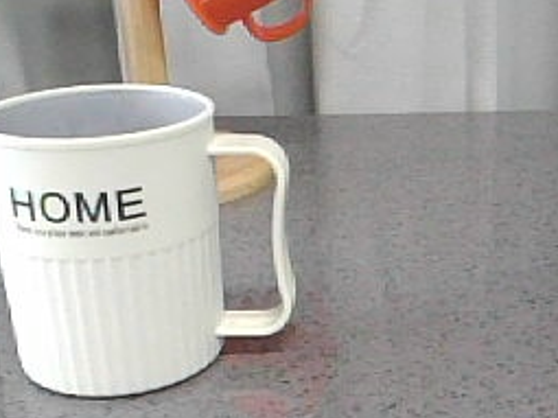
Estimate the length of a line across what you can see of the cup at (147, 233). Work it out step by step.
Actual size ≈ 11.9 cm
Opposite edges: (117, 85), (177, 381)
Apparent size = √((177 − 117)² + (381 − 85)²) = 302 px
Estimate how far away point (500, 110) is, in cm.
75.4
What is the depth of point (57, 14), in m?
0.747
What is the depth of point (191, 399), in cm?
38.8
